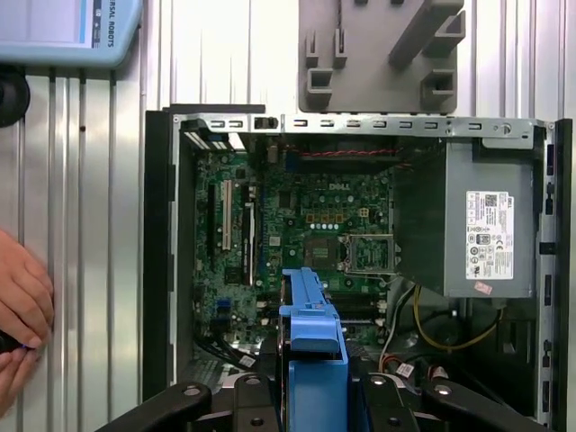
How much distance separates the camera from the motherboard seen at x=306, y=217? Looks like 44.7 cm.
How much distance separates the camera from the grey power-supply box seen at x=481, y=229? Looks like 31.3 cm.
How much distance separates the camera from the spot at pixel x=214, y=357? Looks like 45.0 cm.
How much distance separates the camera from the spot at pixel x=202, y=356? Looks like 45.2 cm.
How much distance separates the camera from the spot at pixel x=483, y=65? Looks like 47.3 cm.
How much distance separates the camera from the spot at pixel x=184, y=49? Looks like 47.1 cm.
